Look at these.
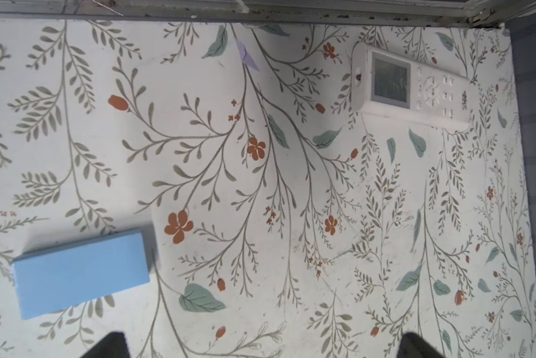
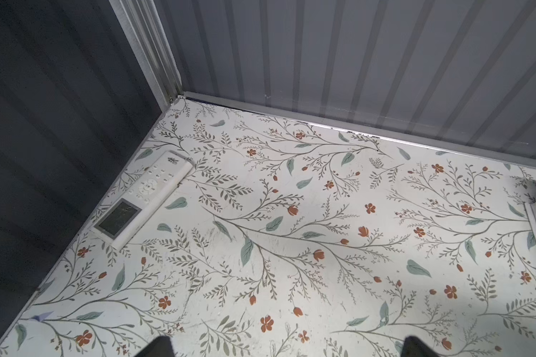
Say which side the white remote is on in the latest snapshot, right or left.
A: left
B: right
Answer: A
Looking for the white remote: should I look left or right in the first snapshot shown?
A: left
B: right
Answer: B
